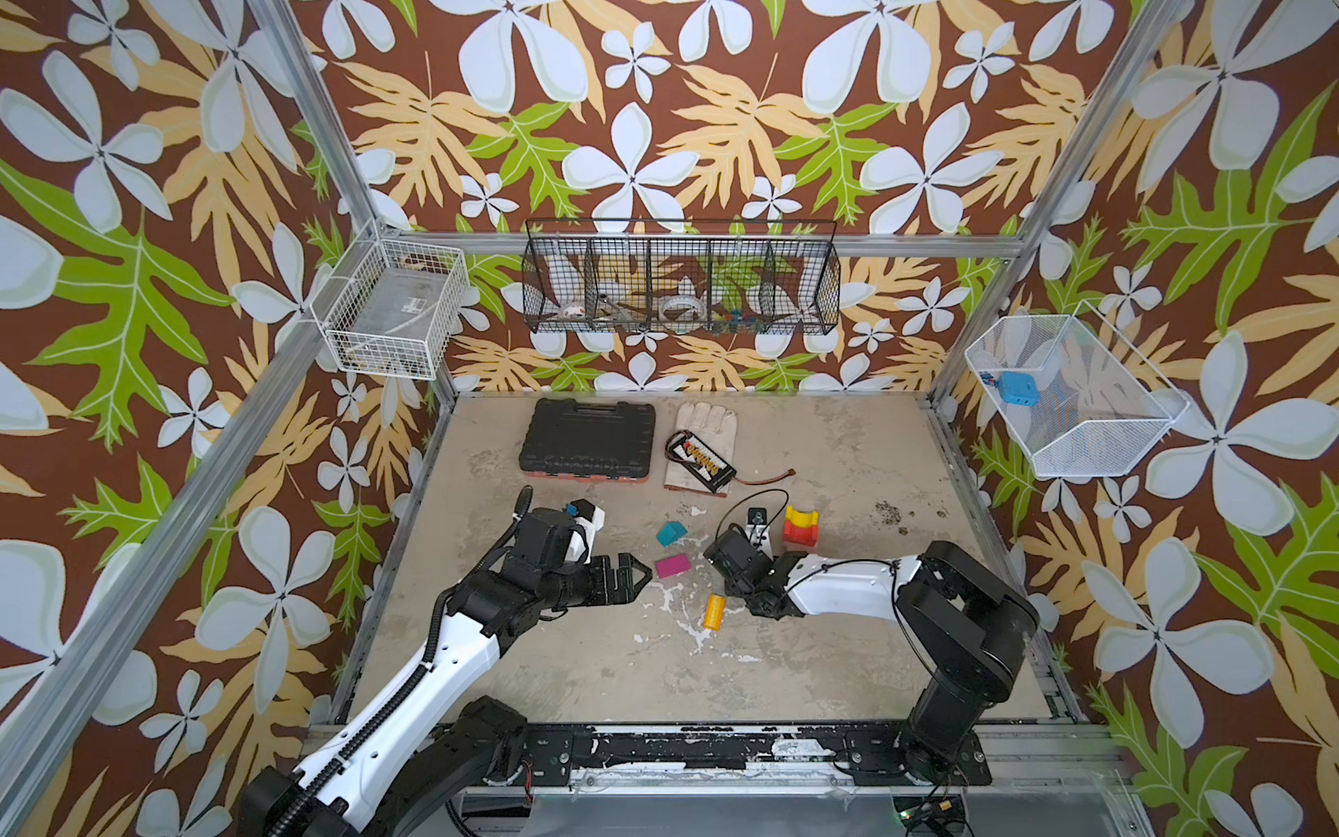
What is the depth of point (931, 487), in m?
1.070
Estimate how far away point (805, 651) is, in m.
0.859
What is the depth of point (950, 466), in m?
1.131
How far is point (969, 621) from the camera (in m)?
0.495
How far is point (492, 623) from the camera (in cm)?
52.6
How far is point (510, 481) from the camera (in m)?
1.070
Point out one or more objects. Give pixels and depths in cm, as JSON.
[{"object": "orange cylinder wood block", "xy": [713, 615], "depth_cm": 88.1}, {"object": "teal wood block", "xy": [667, 535], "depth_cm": 97.7}, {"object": "magenta wood block", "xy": [678, 564], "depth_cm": 96.2}, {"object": "white work glove", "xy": [715, 426], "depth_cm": 115.1}, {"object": "black plastic tool case", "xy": [563, 438], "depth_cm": 109.4}, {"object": "red black cable with plug", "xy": [791, 471], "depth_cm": 108.4}]
